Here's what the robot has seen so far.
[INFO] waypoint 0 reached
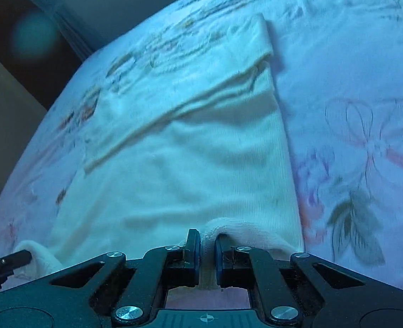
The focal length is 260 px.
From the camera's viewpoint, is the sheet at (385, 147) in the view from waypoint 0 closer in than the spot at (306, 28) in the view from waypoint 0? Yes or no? Yes.
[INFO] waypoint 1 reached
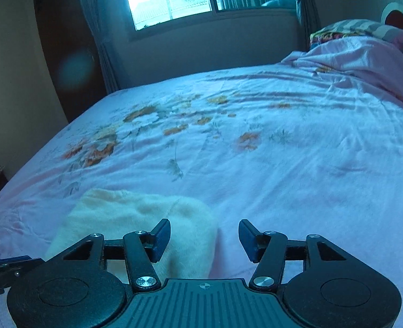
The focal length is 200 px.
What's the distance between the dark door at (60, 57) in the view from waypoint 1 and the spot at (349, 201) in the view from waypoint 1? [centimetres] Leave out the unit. 284.8
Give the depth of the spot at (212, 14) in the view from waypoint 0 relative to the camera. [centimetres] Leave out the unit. 66.0
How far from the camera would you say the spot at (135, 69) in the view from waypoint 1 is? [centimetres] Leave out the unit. 181.4
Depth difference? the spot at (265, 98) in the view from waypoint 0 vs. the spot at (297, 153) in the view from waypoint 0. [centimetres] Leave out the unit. 6.3
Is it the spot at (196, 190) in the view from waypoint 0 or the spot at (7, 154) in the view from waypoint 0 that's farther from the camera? spot at (7, 154) in the view from waypoint 0
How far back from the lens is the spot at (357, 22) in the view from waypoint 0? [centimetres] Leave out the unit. 31.0
